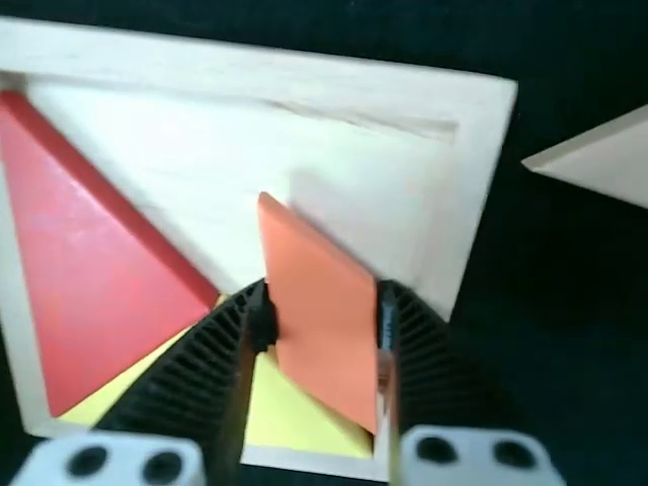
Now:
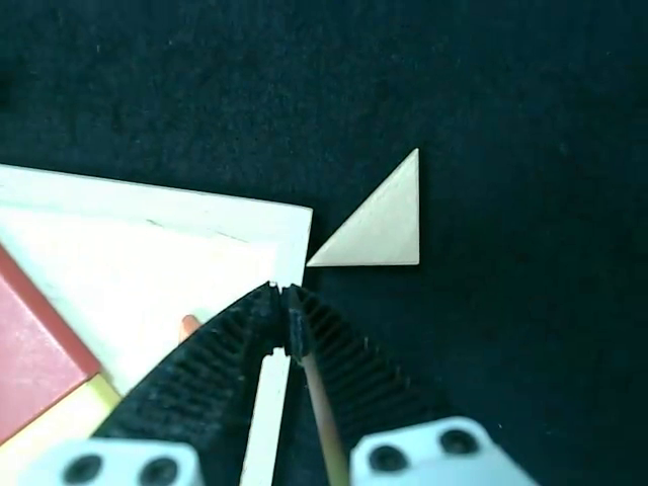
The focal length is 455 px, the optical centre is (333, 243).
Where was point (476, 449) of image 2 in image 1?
on the gripper
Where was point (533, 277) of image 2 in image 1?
out of view
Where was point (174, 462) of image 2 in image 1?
on the gripper
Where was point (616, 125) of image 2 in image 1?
out of view
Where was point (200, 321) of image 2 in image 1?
[385, 251]
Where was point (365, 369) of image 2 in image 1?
on the gripper
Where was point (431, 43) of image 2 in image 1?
out of view
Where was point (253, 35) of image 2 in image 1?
out of view
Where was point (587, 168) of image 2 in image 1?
out of view
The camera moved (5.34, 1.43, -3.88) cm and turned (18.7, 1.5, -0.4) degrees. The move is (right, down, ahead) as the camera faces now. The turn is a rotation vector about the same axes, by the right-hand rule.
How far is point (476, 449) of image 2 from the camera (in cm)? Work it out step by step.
Same point in image 1: it moves with the camera, so can't triangulate
Estimated depth ≈ 7.7 cm
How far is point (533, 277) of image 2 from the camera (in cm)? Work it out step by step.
Same point in image 1: out of view, so can't triangulate
Estimated depth ≈ 14.8 cm
